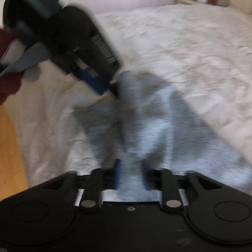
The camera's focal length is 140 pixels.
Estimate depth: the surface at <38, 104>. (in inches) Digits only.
11.2
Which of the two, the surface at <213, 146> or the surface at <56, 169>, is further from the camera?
surface at <56, 169>
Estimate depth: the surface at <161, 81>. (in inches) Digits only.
9.5
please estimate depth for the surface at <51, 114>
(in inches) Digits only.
10.3
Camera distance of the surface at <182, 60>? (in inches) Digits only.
11.7
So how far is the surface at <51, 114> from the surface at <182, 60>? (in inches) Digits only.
12.2
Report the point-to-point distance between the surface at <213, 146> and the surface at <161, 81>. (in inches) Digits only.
5.5
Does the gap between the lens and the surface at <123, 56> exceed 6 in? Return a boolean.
True
